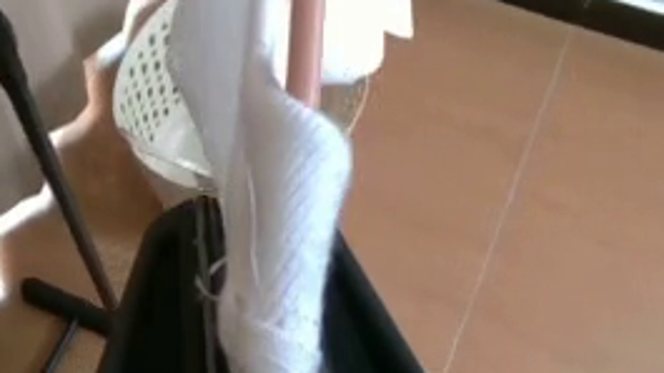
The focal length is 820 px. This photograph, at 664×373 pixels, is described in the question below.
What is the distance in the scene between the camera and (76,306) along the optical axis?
1350mm

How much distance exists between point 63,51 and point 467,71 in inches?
30.43

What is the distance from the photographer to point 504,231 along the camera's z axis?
4.934ft

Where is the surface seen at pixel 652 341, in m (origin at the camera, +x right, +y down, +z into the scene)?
(0.511, 0.257, 1.421)

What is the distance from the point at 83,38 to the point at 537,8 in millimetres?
884

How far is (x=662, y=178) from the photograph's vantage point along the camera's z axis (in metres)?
1.576

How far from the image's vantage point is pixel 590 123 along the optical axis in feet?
5.333

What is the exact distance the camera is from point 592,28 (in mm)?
1725

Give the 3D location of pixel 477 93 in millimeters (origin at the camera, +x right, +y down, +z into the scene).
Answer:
(264, -173, 1646)

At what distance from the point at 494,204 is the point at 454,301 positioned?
0.677ft

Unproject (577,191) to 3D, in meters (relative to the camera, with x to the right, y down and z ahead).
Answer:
(0.423, 0.013, 1.552)

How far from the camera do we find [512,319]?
142.5cm

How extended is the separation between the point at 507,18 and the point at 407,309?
66.5 centimetres

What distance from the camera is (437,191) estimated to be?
1535mm

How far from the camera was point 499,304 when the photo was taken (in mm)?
1436

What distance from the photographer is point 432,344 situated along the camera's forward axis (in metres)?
1.388

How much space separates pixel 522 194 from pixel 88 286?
2.604 feet
